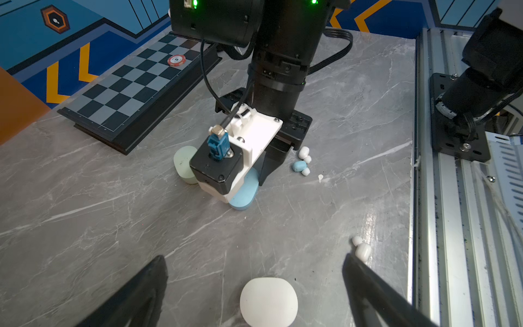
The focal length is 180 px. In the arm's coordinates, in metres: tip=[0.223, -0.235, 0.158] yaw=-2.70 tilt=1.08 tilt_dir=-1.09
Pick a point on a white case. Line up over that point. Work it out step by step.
White case: at (269, 301)
Going straight down, the gripper lands at: (261, 282)
Gap right in the image ≈ 0.008 m
Gap up in the image ≈ -0.016 m
Image right, in the arm's axes = (cos(yaw), sin(yaw)) = (cos(-2.70), sin(-2.70)) = (-0.904, -0.427)
Image up, in the arm's axes = (-sin(yaw), cos(yaw)) = (0.427, -0.904)
Move = gap right · image right + gap up · image up = 0.008 · (-0.904, -0.427) + (-0.016) · (0.427, -0.904) = (-0.014, 0.011) m
Goal = tip + move = (0.223, -0.235) + (-0.014, 0.011) = (0.209, -0.224) m
Distance to move = √((-0.014)² + 0.011²) = 0.018 m
Lined up already (within 0.02 m)? 0.018 < 0.02, so yes
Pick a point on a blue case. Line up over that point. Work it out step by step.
Blue case: at (244, 195)
Going straight down, the gripper lands at: (261, 282)
Gap right in the image ≈ -0.019 m
Gap up in the image ≈ 0.092 m
Image right, in the arm's axes = (cos(yaw), sin(yaw)) = (cos(-2.70), sin(-2.70)) = (-0.904, -0.427)
Image up, in the arm's axes = (-sin(yaw), cos(yaw)) = (0.427, -0.904)
Move = gap right · image right + gap up · image up = -0.019 · (-0.904, -0.427) + 0.092 · (0.427, -0.904) = (0.056, -0.075) m
Goal = tip + move = (0.223, -0.235) + (0.056, -0.075) = (0.279, -0.310) m
Distance to move = √(0.056² + (-0.075)²) = 0.094 m
Lined up already (within 0.02 m)? 0.094 ≥ 0.02, so no
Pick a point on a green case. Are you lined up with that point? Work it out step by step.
Green case: at (184, 167)
Going straight down, the gripper lands at: (261, 282)
Gap right in the image ≈ -0.110 m
Gap up in the image ≈ 0.138 m
Image right, in the arm's axes = (cos(yaw), sin(yaw)) = (cos(-2.70), sin(-2.70)) = (-0.904, -0.427)
Image up, in the arm's axes = (-sin(yaw), cos(yaw)) = (0.427, -0.904)
Move = gap right · image right + gap up · image up = -0.110 · (-0.904, -0.427) + 0.138 · (0.427, -0.904) = (0.158, -0.078) m
Goal = tip + move = (0.223, -0.235) + (0.158, -0.078) = (0.381, -0.313) m
Distance to move = √(0.158² + (-0.078)²) = 0.176 m
Lined up (within 0.02 m)? 0.176 ≥ 0.02, so no
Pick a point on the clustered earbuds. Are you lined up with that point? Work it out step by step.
Clustered earbuds: at (301, 165)
Going straight down, the gripper lands at: (261, 282)
Gap right in the image ≈ 0.065 m
Gap up in the image ≈ 0.141 m
Image right, in the arm's axes = (cos(yaw), sin(yaw)) = (cos(-2.70), sin(-2.70)) = (-0.904, -0.427)
Image up, in the arm's axes = (-sin(yaw), cos(yaw)) = (0.427, -0.904)
Move = gap right · image right + gap up · image up = 0.065 · (-0.904, -0.427) + 0.141 · (0.427, -0.904) = (0.001, -0.155) m
Goal = tip + move = (0.223, -0.235) + (0.001, -0.155) = (0.224, -0.390) m
Distance to move = √(0.001² + (-0.155)²) = 0.155 m
Lined up (within 0.02 m)? 0.155 ≥ 0.02, so no
